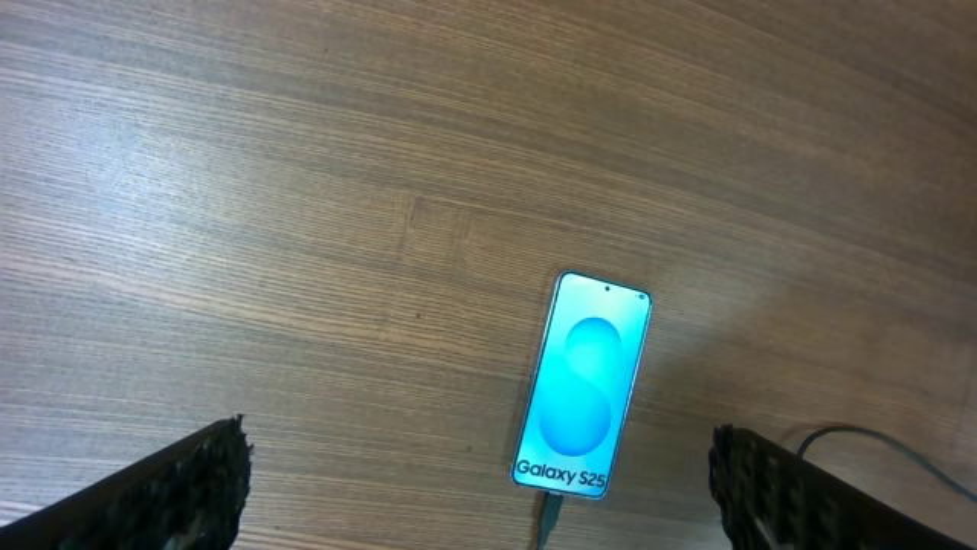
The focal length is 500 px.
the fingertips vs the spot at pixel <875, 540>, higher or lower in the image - higher
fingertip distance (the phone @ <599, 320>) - 0.252 m
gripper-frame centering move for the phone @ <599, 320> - 0.074 m right / 0.102 m down
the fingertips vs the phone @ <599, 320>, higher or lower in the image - lower
